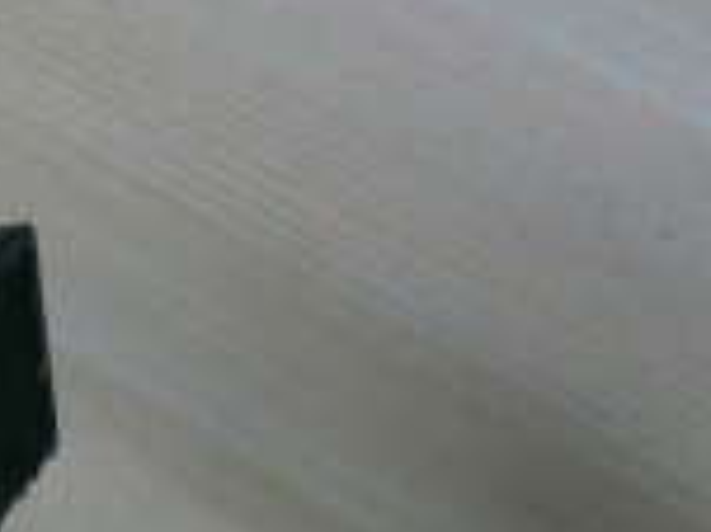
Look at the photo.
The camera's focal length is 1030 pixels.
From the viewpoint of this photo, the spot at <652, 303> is 15 cm away.
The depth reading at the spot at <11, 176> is 17 cm.
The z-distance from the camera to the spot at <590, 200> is 16 cm.
